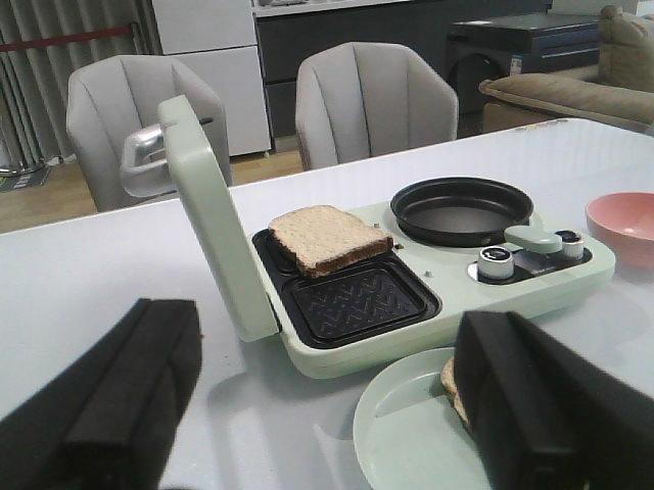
Query: For this photo, is the surface at (319, 252) or the surface at (503, 70) closer to the camera? Answer in a sentence.
Result: For the surface at (319, 252) versus the surface at (503, 70), closer to the camera is the surface at (319, 252).
Query: The surface at (88, 473) is how far from the camera? Tell me briefly.
Result: The camera depth at the surface at (88, 473) is 70 millimeters.
Query: Depth of the surface at (118, 434) from the viewer? Answer in a sentence.
Result: Measured from the camera, the surface at (118, 434) is 71 millimeters away.
Query: How far away from the viewer does the surface at (304, 240) sit? Answer in a sentence.
Result: From where the picture was taken, the surface at (304, 240) is about 558 millimeters away.
